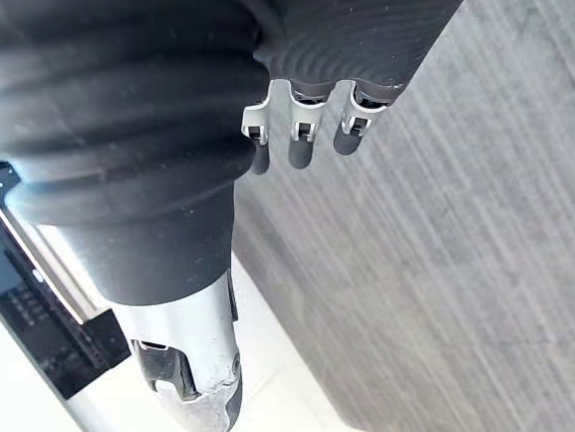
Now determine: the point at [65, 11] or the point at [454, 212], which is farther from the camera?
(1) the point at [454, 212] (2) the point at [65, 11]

(1) the point at [454, 212]

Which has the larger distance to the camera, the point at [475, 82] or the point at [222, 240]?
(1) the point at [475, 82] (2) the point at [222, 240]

(1) the point at [475, 82]

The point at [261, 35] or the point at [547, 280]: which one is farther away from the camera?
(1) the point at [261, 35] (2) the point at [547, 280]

(2) the point at [547, 280]

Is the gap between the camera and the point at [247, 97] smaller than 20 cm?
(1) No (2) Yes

(2) Yes

